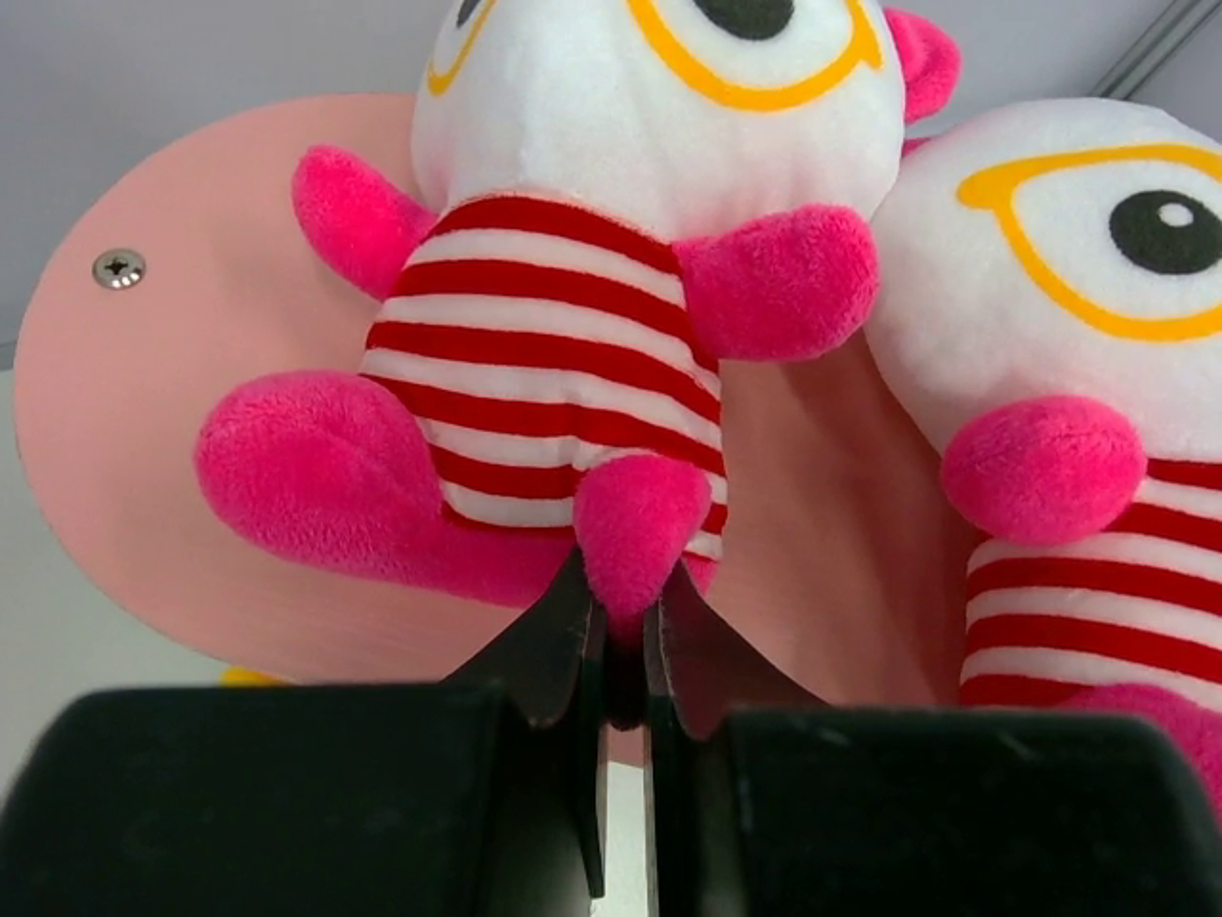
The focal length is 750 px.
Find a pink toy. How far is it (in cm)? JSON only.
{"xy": [527, 411], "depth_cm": 13.9}
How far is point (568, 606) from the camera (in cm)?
10.3
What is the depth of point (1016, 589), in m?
0.149
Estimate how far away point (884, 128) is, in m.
0.158
